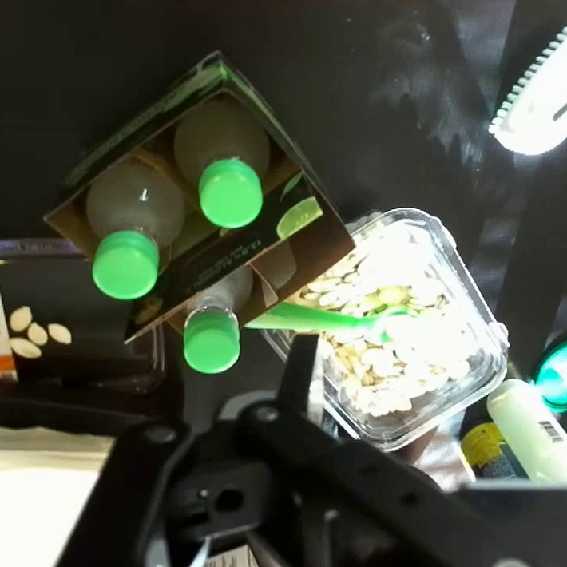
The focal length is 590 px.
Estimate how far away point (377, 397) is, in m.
0.472
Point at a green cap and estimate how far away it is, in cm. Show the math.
Position in the image: (124, 268)
Endpoints: (125, 231), (125, 299)
Apparent span = 299 − 231 = 68 px
True span ≈ 2.9 cm
Depth = focal length × true span / apparent span = 590 × 2.9 / 68 = 25.2 cm
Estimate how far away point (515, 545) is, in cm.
7.4
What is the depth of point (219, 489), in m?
0.110
